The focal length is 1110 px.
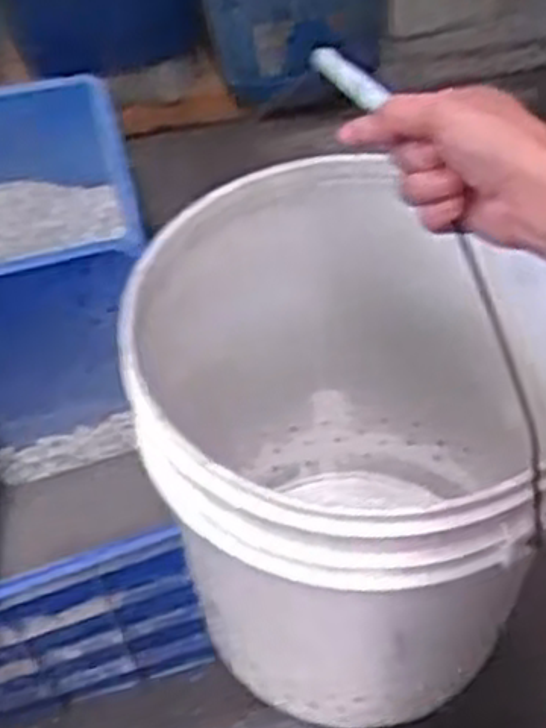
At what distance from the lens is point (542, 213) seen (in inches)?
20.32

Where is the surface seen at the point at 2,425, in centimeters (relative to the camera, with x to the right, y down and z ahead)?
(-36.3, 8.4, 150.0)

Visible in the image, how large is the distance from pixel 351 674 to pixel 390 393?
0.277 meters

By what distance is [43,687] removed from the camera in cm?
127.6

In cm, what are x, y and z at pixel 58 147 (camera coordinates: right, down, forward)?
(-31.8, -31.6, 171.6)

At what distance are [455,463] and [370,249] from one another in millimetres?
214

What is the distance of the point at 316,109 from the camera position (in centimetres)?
189.7

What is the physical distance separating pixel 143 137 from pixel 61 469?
665 millimetres

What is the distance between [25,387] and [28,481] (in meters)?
0.135

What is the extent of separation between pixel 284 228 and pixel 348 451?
27.0 cm

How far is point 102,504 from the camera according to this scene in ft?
4.755

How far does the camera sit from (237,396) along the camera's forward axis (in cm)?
92.2

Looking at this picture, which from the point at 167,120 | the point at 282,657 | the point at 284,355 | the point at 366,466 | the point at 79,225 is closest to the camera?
the point at 282,657

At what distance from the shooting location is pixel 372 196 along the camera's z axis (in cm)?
85.6

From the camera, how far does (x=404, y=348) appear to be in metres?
0.961

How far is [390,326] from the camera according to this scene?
0.946 m

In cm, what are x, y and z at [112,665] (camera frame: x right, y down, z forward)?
(-19.1, 35.8, 129.3)

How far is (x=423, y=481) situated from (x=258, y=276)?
0.902 ft

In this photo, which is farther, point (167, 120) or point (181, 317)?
point (167, 120)

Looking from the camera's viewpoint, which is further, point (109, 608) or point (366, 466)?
point (109, 608)

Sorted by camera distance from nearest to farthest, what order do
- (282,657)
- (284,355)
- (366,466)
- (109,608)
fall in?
(282,657), (284,355), (366,466), (109,608)

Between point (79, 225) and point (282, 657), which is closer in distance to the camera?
point (282, 657)

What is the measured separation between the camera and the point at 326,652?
0.769 m
